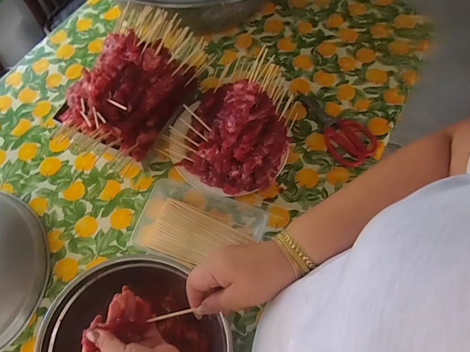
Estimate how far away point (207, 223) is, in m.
0.661
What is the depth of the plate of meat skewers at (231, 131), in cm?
71.1
